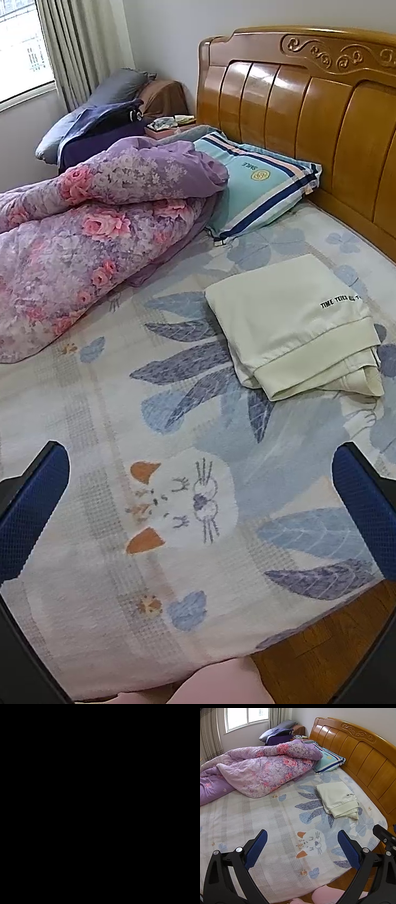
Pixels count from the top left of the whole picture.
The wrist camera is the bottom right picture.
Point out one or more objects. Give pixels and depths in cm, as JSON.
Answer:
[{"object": "bed sheet", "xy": [231, 816], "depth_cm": 53.4}, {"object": "folded cream garment", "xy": [337, 798], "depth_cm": 61.5}, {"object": "crumpled purple floral quilt", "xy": [254, 772], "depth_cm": 65.4}, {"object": "teal striped pillow", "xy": [328, 760], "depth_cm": 86.8}, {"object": "wooden headboard", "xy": [370, 757], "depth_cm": 56.3}]

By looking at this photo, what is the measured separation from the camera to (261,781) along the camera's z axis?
0.633m

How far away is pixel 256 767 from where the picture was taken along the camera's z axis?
66.4cm

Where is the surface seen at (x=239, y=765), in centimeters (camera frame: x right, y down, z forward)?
(-54.3, -37.2, 67.0)

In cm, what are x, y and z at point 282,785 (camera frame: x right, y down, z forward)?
(-12.8, -16.7, 73.6)

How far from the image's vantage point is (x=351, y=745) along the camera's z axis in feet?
2.292

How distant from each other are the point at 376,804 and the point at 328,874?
2.403ft

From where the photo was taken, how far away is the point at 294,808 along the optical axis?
61.8 centimetres

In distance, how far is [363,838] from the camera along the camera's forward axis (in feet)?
1.638

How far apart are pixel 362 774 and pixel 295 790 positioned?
672mm

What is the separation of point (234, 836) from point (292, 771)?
621 mm

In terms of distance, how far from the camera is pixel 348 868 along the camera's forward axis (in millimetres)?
395

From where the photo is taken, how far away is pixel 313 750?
0.672 meters

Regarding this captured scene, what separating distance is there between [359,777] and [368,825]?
491mm

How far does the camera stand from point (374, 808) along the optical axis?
628mm

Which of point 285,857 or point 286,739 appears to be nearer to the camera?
point 285,857

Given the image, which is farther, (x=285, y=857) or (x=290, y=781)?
(x=290, y=781)

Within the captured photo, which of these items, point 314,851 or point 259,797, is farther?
point 259,797
